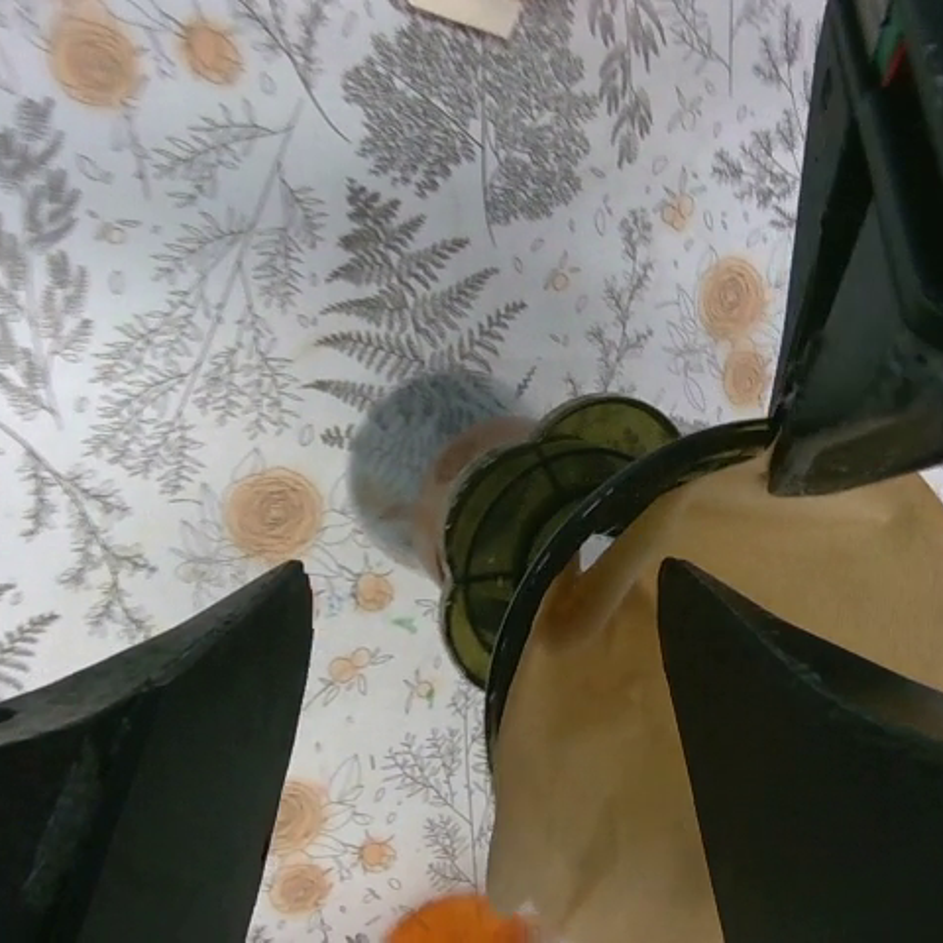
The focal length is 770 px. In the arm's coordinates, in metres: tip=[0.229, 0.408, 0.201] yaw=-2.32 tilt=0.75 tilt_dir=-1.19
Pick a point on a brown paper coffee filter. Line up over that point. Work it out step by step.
Brown paper coffee filter: pixel (871, 568)
Where the gripper would land: (319, 442)
Gap right in the picture ≈ 0.074 m
Gap up in the picture ≈ -0.001 m
Picture right, in the arm's axes = (cos(yaw), sin(yaw)) = (cos(-2.32), sin(-2.32)) = (-0.681, -0.732)
Picture up, in the arm's axes = (-sin(yaw), cos(yaw)) = (0.732, -0.681)
Move = gap right × picture right + gap up × picture up = 0.074 × (-0.681, -0.732) + (-0.001) × (0.732, -0.681) = (-0.051, -0.053) m
Goal = tip + move = (0.229, 0.408) + (-0.051, -0.053) = (0.178, 0.355) m
Length of the move = √((-0.051)² + (-0.053)²) = 0.074 m
Already lined up (within 0.02 m)? 0.074 ≥ 0.02, so no
